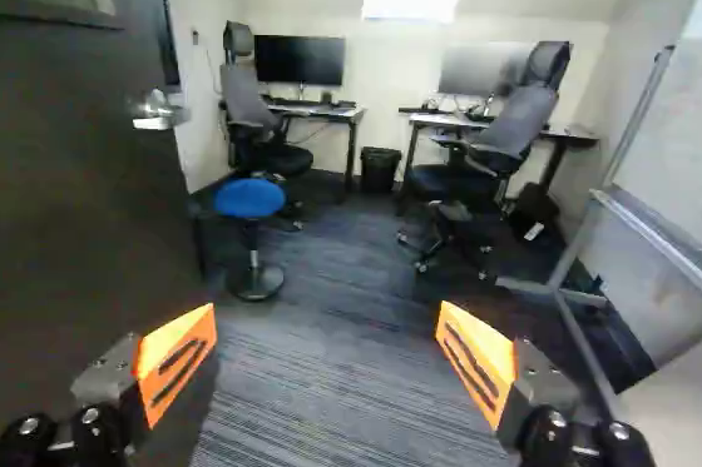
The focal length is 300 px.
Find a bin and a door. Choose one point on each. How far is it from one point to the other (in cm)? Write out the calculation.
Bin: at (380, 167), depth ≈ 275.9 cm
Door: at (20, 243), depth ≈ 36.5 cm
Gap in the image plane ≈ 117.0 cm
Depth gap = 275.9 − 36.5 = 239.4 cm
Straight-line distance = √(gap in the image plane² + depth gap²) = √(117.0² + 239.4²) = 266.5 cm
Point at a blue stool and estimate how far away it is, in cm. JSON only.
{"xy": [248, 198], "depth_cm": 134.6}
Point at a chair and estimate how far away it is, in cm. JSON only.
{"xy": [246, 99], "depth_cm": 202.3}
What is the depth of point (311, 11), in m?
2.559
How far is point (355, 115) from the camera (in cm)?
240.1
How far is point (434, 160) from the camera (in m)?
2.809
